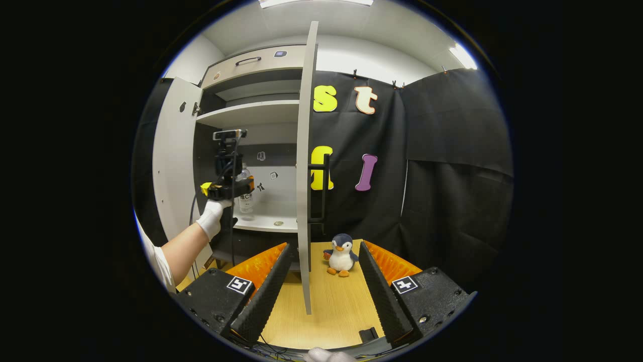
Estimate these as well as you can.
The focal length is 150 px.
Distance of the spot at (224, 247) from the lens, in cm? 55 cm.
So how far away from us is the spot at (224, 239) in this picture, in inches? 24 in.
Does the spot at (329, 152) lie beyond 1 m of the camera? No.
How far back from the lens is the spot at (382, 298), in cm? 7 cm.
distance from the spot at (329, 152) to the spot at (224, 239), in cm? 79 cm.
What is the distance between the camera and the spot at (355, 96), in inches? 30 in.
